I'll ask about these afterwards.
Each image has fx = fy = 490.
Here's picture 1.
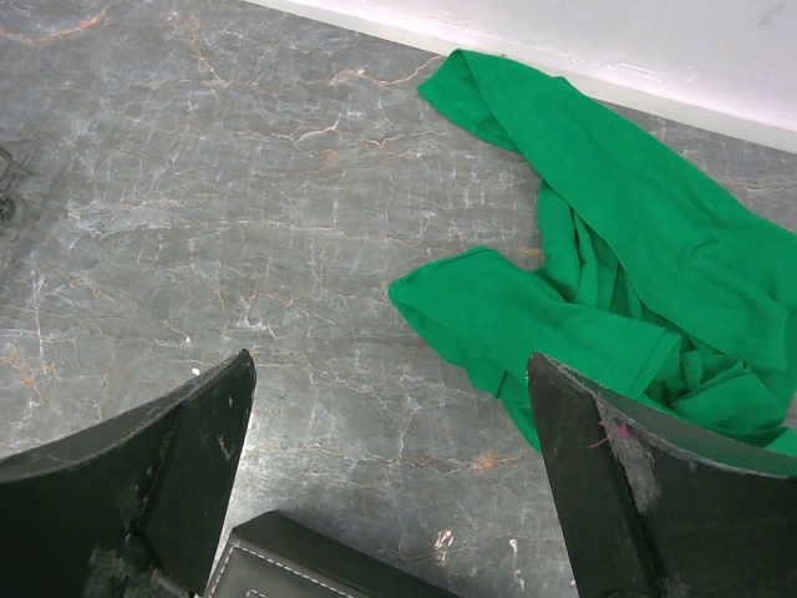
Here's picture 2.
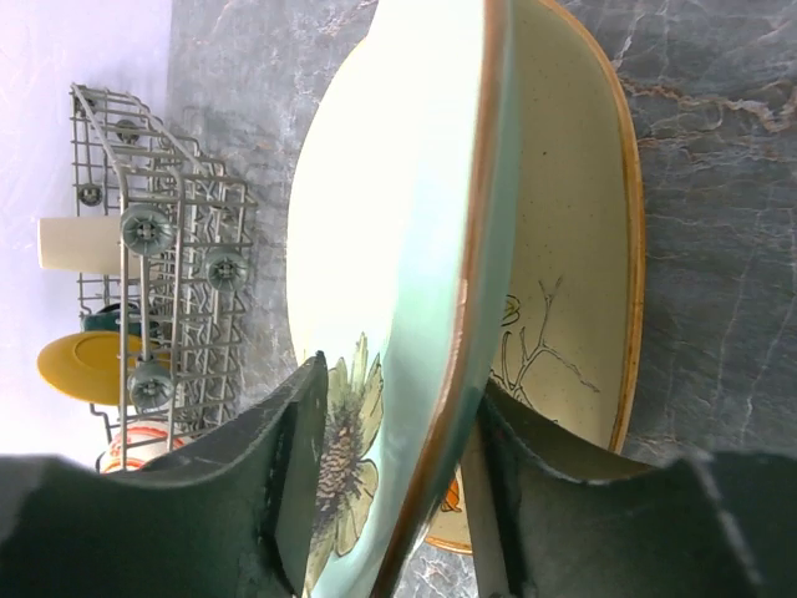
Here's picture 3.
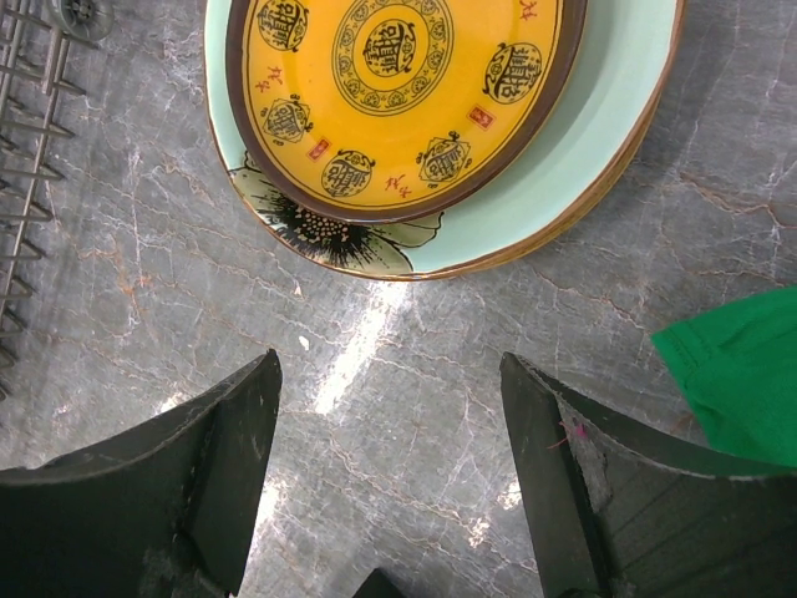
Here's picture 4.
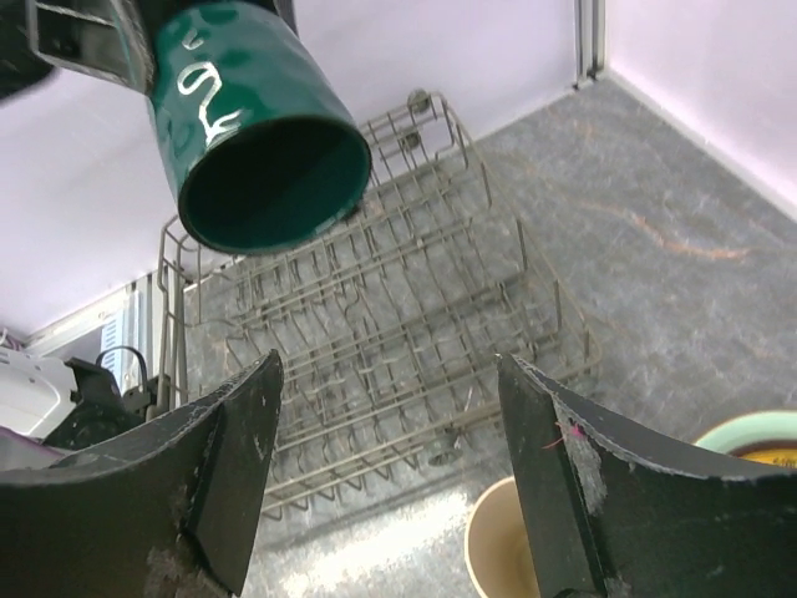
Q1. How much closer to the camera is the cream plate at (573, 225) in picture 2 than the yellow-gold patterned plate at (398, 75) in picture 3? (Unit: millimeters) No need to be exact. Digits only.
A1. 61

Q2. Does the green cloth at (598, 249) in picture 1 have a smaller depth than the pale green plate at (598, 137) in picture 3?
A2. no

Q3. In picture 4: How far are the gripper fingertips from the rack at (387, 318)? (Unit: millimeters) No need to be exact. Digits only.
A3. 438

